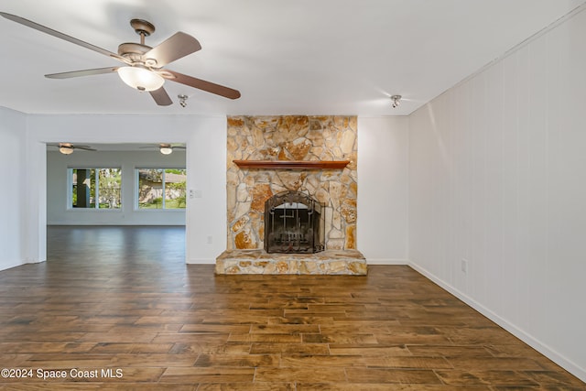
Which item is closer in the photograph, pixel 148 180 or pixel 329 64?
pixel 329 64

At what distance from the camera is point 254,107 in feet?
12.9

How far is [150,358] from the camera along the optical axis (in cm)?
190

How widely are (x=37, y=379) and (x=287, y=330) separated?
5.25 ft

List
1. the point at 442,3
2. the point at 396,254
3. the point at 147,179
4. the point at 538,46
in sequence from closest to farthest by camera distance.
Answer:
the point at 442,3, the point at 538,46, the point at 396,254, the point at 147,179

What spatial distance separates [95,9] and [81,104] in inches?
103

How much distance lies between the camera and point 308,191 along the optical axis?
4371 mm

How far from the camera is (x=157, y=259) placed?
4645 mm

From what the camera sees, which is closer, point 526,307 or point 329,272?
point 526,307

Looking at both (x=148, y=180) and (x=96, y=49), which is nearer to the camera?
(x=96, y=49)

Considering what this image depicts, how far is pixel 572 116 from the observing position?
1.79m

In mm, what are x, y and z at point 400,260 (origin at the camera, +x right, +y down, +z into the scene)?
(1661, 1004, 4375)

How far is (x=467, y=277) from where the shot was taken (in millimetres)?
2871

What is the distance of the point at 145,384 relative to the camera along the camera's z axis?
166 centimetres

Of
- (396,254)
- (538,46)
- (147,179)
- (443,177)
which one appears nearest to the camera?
(538,46)

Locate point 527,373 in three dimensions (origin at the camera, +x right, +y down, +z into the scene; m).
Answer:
(1.47, 1.11, 1.77)

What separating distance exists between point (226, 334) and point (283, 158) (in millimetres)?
2735

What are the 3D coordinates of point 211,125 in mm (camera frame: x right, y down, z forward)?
(-1264, -1073, 4371)

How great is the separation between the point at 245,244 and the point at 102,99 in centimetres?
271

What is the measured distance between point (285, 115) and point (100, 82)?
2336 millimetres

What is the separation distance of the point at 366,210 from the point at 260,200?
1.65 metres

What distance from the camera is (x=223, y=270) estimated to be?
383cm

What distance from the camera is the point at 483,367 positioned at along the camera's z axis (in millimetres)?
1821
